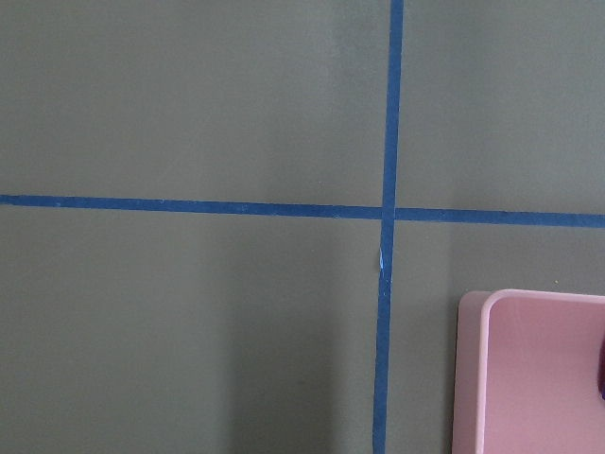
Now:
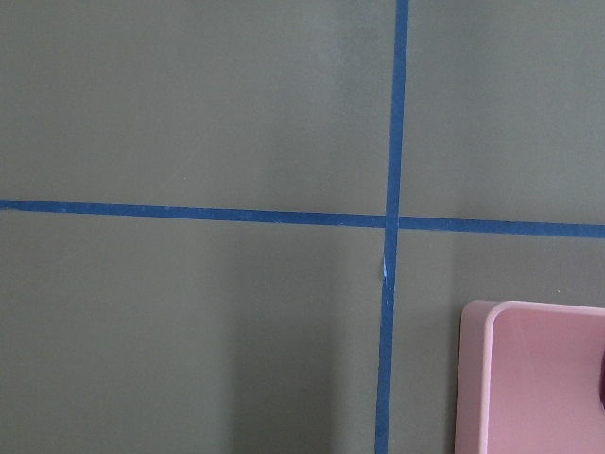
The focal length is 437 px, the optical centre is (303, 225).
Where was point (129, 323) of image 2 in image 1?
[125, 317]
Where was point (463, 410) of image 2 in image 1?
[461, 401]
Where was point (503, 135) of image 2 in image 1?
[500, 125]
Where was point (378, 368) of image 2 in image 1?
[375, 360]
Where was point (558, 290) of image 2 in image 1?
[555, 280]
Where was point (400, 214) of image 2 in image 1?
[396, 205]
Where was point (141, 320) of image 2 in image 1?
[137, 314]
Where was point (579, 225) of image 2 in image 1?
[576, 215]
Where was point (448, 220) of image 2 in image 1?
[445, 211]
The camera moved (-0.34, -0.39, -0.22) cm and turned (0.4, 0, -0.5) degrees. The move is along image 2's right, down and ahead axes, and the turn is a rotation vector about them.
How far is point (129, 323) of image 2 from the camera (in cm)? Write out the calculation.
Same point in image 1: (125, 317)
Lens distortion: small
Corrected for the turn = (125, 317) rotated by (-0.4, 0, 0.5) degrees = (124, 319)
Disparity in x = 124 - 129 = -5 px, too small to triangulate
Depth by eye: about 37.7 cm
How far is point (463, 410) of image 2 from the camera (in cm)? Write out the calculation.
Same point in image 1: (461, 401)
Lens distortion: small
Corrected for the turn = (461, 401) rotated by (-0.4, 0, 0.5) degrees = (460, 406)
Disparity in y = 406 - 410 = -4 px, too small to triangulate
Depth by eye: about 30.3 cm
